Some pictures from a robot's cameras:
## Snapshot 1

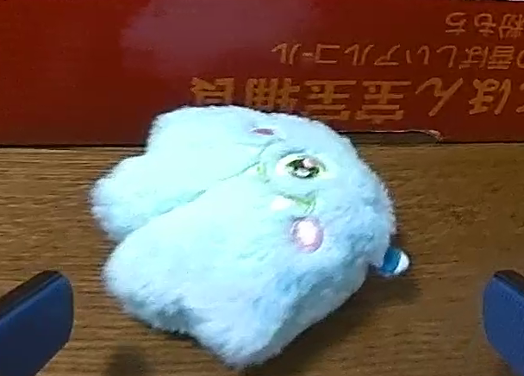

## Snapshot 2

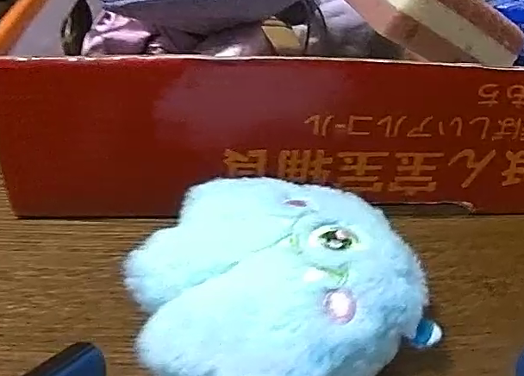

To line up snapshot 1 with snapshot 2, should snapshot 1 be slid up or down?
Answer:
down
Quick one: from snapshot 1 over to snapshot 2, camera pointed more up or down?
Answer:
up
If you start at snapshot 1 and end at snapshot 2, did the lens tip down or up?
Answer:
up
